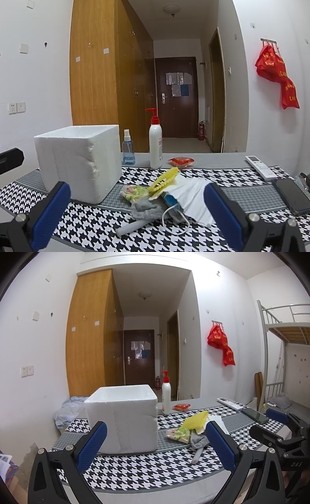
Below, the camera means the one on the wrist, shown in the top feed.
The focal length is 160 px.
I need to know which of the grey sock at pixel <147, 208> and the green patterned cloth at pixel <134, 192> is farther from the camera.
the green patterned cloth
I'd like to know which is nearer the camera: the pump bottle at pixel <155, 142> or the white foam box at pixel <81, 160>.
the white foam box
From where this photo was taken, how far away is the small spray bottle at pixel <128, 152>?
56.6 centimeters
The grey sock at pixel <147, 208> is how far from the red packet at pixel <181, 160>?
28.0 centimeters
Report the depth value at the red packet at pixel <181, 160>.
53.2 centimeters
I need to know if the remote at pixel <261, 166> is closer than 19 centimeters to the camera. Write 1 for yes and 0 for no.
0
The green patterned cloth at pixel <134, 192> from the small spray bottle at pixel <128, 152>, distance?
24.4 centimeters
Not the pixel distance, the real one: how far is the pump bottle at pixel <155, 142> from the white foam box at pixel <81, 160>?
25.9 centimeters
